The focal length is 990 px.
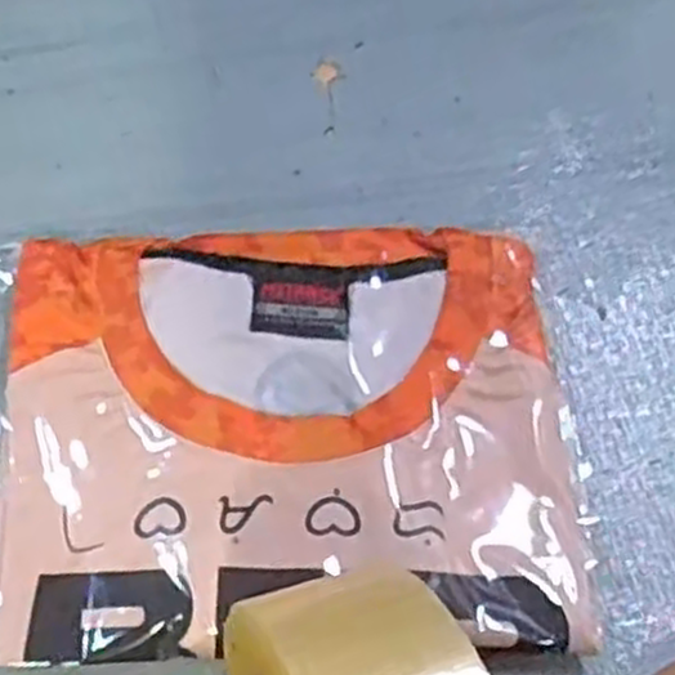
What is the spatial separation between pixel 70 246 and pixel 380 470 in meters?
0.169

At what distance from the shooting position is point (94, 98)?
19.70 inches

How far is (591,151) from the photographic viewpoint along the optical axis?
506 mm

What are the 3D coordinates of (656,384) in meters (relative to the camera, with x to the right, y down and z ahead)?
(0.138, 0.021, 0.439)

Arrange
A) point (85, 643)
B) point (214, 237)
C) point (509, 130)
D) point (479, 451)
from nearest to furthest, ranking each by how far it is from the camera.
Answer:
1. point (85, 643)
2. point (479, 451)
3. point (214, 237)
4. point (509, 130)

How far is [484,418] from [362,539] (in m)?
0.075

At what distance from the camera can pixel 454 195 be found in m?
0.486

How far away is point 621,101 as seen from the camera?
0.525m

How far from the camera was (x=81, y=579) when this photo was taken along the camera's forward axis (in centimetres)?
35.8

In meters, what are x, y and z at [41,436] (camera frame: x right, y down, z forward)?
(-0.120, 0.040, 0.393)

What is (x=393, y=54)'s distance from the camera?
21.08 inches

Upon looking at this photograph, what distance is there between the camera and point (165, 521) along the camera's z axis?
0.367 m

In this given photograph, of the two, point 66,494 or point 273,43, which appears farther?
point 273,43

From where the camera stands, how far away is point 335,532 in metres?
0.367

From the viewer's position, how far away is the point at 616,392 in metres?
0.432

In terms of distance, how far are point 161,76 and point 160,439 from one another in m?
0.211

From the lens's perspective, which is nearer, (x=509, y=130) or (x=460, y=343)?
(x=460, y=343)

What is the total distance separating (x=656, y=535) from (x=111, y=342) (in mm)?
236

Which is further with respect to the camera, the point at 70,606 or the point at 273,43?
the point at 273,43

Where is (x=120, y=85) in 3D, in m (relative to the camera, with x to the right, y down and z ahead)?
(-0.109, -0.124, 0.505)

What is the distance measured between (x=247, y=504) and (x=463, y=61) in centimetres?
28.2

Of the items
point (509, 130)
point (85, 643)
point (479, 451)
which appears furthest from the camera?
point (509, 130)
